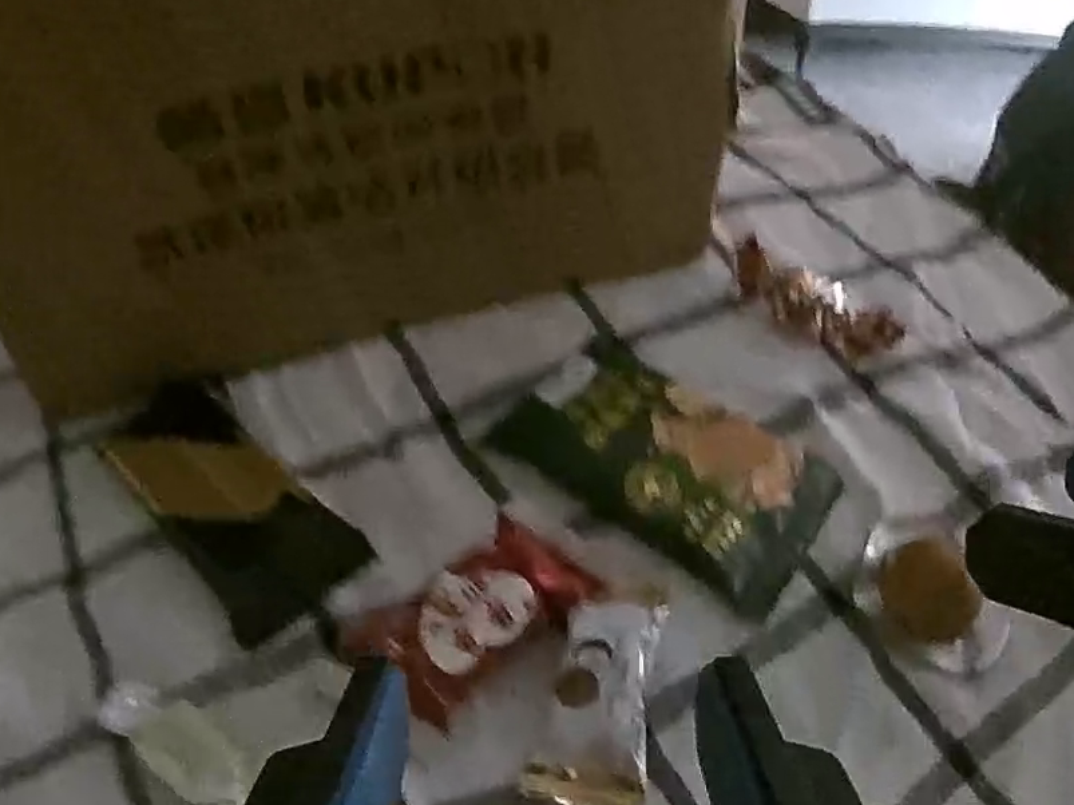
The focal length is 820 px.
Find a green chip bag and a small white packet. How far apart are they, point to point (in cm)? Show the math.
Green chip bag: at (669, 478), depth ≈ 20.5 cm
Small white packet: at (609, 671), depth ≈ 17.3 cm
Difference across the image ≈ 4.5 cm
Depth difference = 20.5 - 17.3 = 3.2 cm
Distance = √(difference across the image² + depth difference²) = √(4.5² + 3.2²) = 5.5 cm
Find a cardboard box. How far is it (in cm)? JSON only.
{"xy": [321, 96], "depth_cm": 18.4}
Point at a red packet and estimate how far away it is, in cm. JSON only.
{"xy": [488, 618], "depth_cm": 17.2}
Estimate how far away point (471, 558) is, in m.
0.183
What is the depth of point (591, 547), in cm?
20.4
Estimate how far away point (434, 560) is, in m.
0.201
